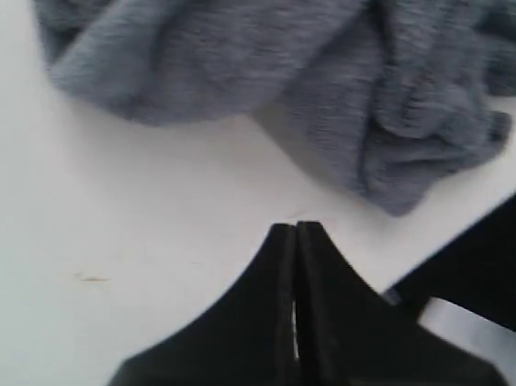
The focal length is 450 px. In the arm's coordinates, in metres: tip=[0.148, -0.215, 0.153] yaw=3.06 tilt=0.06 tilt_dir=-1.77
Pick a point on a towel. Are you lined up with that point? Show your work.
Towel: pixel (382, 52)
Going straight down, the gripper lands at: (293, 125)
Gap right in the picture ≈ 0.036 m
Gap up in the picture ≈ 0.051 m
Picture right, in the arm's axes = (cos(yaw), sin(yaw)) = (cos(3.06), sin(3.06)) = (-0.997, 0.082)
Picture up, in the arm's axes = (-sin(yaw), cos(yaw)) = (-0.082, -0.997)
Move = gap right × picture right + gap up × picture up = 0.036 × (-0.997, 0.082) + 0.051 × (-0.082, -0.997) = (-0.040, -0.048) m
Target = tip + move = (0.148, -0.215) + (-0.040, -0.048) = (0.108, -0.263) m
Distance to move = √((-0.040)² + (-0.048)²) = 0.062 m
Lined up (within 0.02 m)? 0.062 ≥ 0.02, so no
